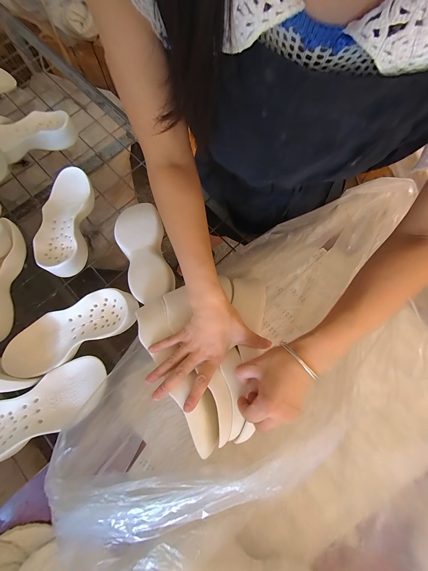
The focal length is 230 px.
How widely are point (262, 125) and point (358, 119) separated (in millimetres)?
78

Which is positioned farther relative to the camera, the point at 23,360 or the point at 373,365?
the point at 23,360

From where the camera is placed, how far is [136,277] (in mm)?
470

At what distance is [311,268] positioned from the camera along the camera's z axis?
484mm

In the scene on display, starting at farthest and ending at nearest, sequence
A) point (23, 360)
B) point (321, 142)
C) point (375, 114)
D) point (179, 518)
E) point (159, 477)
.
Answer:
point (23, 360)
point (159, 477)
point (179, 518)
point (321, 142)
point (375, 114)

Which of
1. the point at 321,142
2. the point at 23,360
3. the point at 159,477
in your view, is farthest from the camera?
the point at 23,360

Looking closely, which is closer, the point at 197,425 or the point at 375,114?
the point at 375,114

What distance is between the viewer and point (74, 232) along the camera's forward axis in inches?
19.31

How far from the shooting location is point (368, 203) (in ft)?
1.538

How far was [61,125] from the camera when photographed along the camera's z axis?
58.2 centimetres

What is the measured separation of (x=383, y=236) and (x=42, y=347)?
0.683 meters

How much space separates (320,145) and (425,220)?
0.148 meters

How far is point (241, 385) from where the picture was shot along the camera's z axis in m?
0.330

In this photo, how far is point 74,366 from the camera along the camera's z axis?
1.464 ft

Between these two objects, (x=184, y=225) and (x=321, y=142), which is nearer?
(x=321, y=142)

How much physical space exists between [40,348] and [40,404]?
0.332 ft

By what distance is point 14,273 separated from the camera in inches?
18.61

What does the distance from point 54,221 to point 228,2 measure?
53.4 centimetres

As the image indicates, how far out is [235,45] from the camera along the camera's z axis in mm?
149

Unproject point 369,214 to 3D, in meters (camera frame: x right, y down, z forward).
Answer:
(0.311, -0.142, 0.461)

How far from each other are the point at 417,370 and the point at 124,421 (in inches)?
17.85

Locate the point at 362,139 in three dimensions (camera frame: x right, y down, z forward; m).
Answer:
(0.126, -0.124, 0.196)

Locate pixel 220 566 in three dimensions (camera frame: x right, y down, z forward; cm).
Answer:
(0.8, 34.7, 28.6)
